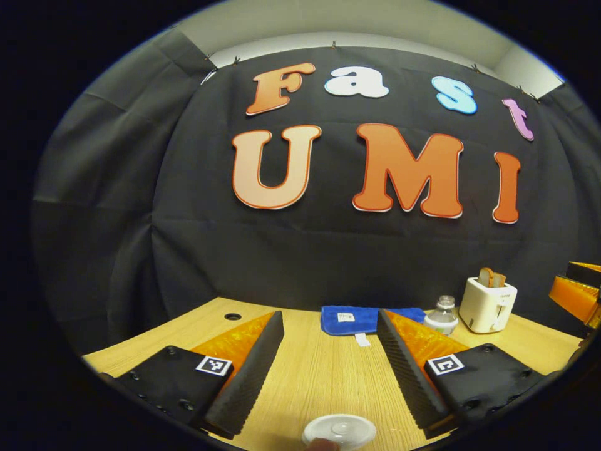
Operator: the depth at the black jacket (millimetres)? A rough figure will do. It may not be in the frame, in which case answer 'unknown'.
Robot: unknown
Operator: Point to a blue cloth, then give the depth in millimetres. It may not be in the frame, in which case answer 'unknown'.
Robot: (359, 319), 541 mm
